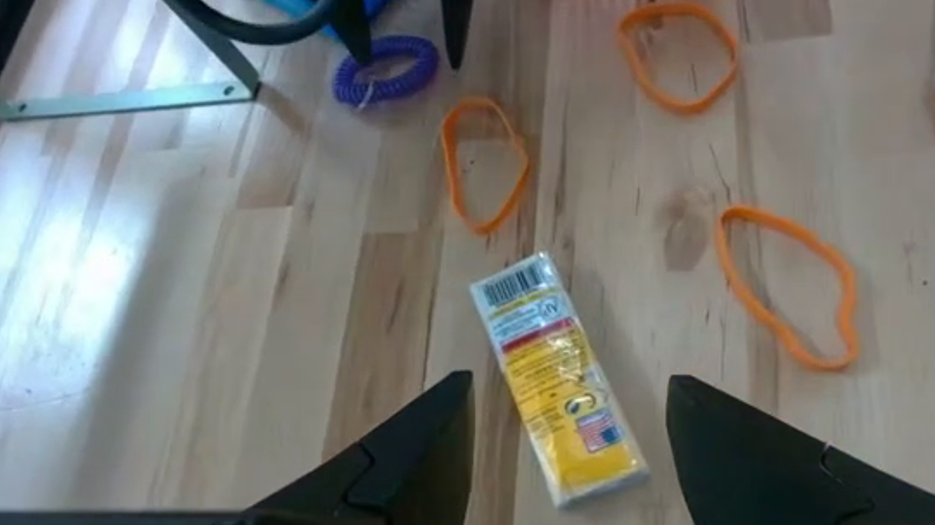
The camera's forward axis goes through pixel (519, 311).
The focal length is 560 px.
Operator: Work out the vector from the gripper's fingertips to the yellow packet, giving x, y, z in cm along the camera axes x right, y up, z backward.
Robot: [1.5, -3.0, -9.5]
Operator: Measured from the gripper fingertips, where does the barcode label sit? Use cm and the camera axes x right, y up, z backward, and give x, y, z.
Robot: [-0.8, 3.2, -12.2]
